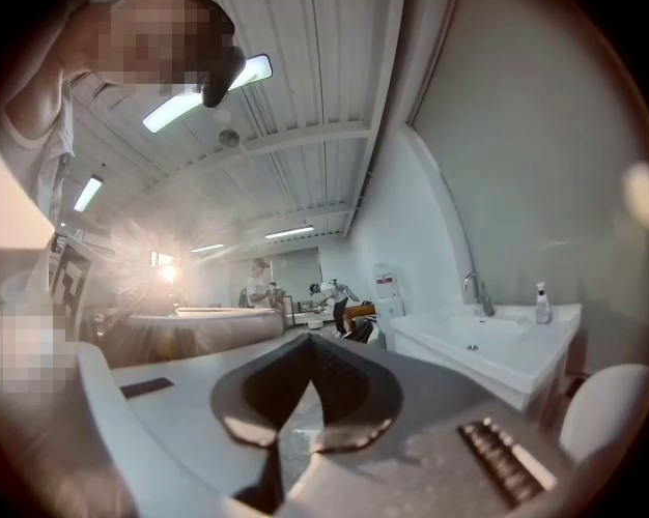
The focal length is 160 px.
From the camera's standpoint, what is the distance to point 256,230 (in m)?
3.417

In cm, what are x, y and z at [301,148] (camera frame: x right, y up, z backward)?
(-29.5, 147.3, -180.8)

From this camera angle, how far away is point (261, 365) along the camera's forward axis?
2.65 inches

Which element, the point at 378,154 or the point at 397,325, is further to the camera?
the point at 378,154

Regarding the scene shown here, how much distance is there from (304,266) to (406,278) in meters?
2.707

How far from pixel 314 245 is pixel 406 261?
2739 millimetres

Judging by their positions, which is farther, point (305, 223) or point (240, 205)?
point (305, 223)

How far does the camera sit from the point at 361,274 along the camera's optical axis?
13.051 ft

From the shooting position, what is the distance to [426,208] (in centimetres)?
121.7

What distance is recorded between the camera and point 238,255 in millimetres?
3295

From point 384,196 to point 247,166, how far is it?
1981 mm

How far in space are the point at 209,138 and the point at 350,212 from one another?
301.7 centimetres

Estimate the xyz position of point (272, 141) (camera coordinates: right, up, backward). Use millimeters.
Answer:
(-571, 1326, -1449)

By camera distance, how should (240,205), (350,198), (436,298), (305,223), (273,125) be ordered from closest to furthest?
1. (436,298)
2. (273,125)
3. (240,205)
4. (350,198)
5. (305,223)

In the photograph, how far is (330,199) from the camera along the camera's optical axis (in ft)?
10.329

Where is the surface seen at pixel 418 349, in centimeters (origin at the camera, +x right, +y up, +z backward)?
(53.8, -51.3, -74.7)

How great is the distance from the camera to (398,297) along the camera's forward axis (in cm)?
189.3

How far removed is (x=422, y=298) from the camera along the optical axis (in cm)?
145.9

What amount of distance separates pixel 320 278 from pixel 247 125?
134.91 inches

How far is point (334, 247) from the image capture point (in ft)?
13.646

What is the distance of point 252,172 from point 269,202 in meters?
0.866

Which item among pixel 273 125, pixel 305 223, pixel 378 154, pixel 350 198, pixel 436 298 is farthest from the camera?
pixel 305 223

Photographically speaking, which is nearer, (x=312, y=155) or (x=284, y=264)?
(x=312, y=155)
